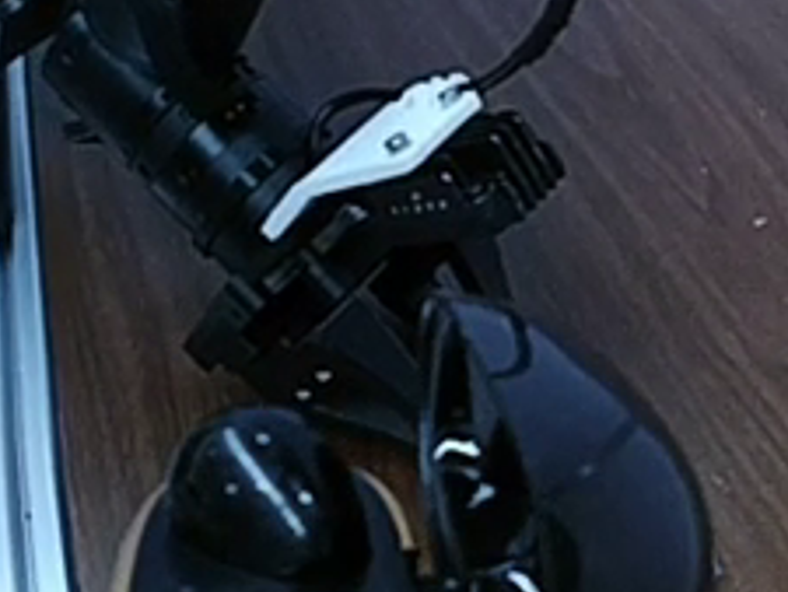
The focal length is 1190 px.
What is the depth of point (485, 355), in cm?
9.5
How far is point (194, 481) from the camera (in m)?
0.090
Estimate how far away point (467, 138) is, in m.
0.312
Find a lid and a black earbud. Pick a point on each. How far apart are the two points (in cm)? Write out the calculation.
Lid: pixel (565, 495), depth ~ 8.5 cm
Black earbud: pixel (260, 488), depth ~ 8.7 cm
Gap in the image plane ~ 2.3 cm
Depth gap = 8.7 - 8.5 = 0.2 cm
Total distance = sqrt(gap in the image plane**2 + depth gap**2) = sqrt(2.3**2 + 0.2**2) = 2.3 cm
